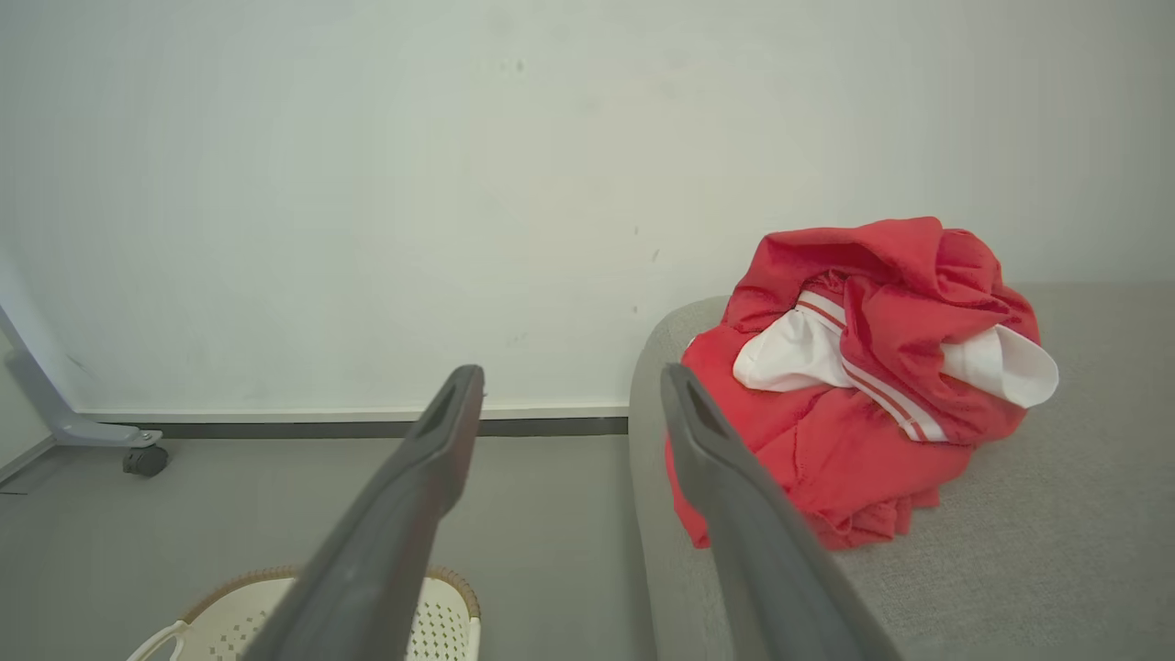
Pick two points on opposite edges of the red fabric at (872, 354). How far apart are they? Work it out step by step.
Actual span ≈ 20.2 cm
Endpoints: (779, 233), (963, 470)
Span in the image = sqrt((963 - 779)^2 + (470 - 233)^2) = 300 px
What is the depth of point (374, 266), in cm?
68.8
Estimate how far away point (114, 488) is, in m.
0.758
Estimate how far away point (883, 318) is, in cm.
26.7
